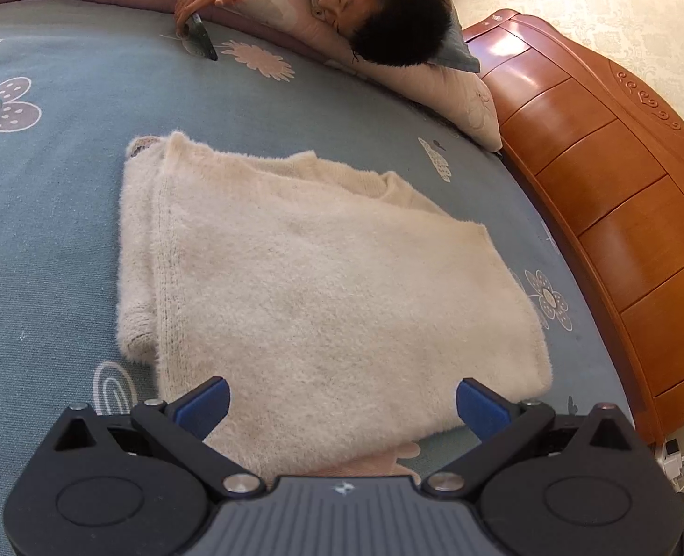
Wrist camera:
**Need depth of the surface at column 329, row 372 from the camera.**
About 22.5 cm.

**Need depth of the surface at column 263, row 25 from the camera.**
About 58.9 cm.

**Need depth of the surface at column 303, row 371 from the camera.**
About 21.4 cm.

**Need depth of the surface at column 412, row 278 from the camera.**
About 32.0 cm.

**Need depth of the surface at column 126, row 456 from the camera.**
About 5.9 cm.

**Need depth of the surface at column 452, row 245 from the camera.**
About 41.2 cm.

